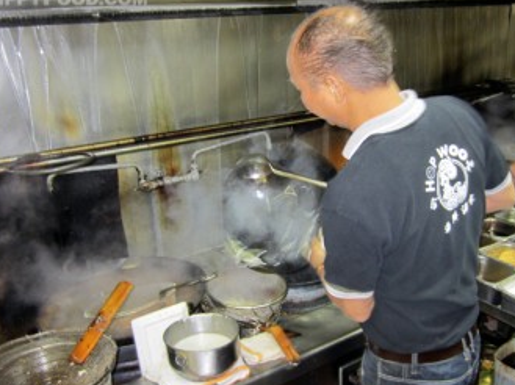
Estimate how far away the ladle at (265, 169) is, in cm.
241.4
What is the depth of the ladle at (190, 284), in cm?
217.0
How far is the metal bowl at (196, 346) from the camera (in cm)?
199.5
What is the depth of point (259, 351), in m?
2.176
